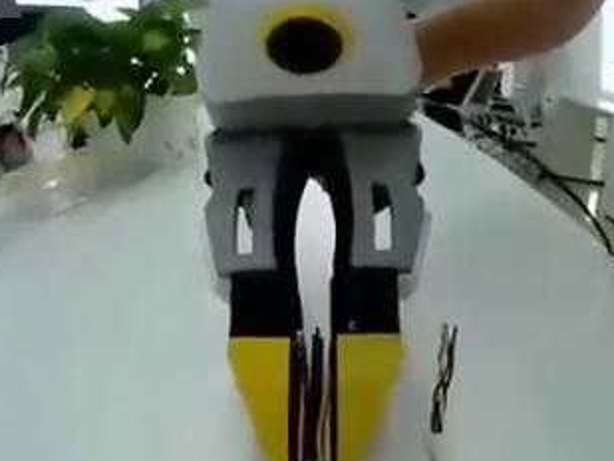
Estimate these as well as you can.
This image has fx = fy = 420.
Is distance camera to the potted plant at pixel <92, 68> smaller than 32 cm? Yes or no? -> no
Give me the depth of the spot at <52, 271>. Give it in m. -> 0.35 m
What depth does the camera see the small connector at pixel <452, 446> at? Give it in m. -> 0.15 m
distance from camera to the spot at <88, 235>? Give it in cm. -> 42 cm
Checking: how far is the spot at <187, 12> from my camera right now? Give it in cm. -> 59 cm
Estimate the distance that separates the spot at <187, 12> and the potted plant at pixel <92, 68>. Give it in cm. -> 17 cm
